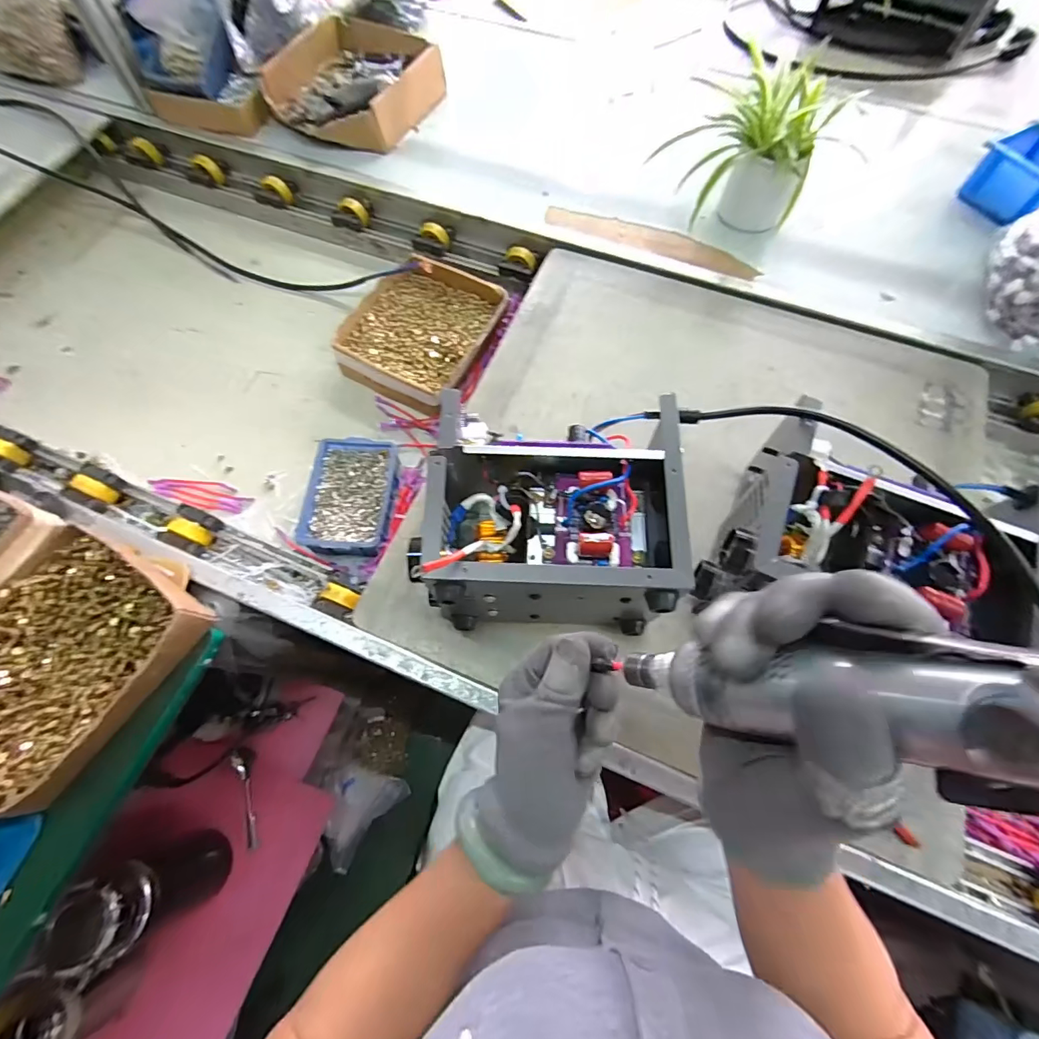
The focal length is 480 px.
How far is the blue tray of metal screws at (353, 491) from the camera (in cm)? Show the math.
Edges: (363, 438), (333, 555)
True size across the view ~ 15.1 cm
Size in the image = sqrt((363 - 333)**2 + (555 - 438)**2) = 121 px
Distance from the camera = focal length * true size / size in the image = 480 * 15.1 / 121 = 59.9 cm
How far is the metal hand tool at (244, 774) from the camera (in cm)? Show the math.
Edges: (242, 746), (247, 848)
True size across the view ~ 16.5 cm
Size in the image = sqrt((247 - 242)**2 + (848 - 746)**2) = 102 px
Distance from the camera = focal length * true size / size in the image = 480 * 16.5 / 102 = 77.6 cm
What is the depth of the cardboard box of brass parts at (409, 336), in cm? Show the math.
Edges: (454, 267), (380, 396)
True size across the view ~ 21.7 cm
Size in the image = sqrt((454 - 380)**2 + (396 - 267)**2) = 149 px
Distance from the camera = focal length * true size / size in the image = 480 * 21.7 / 149 = 69.9 cm
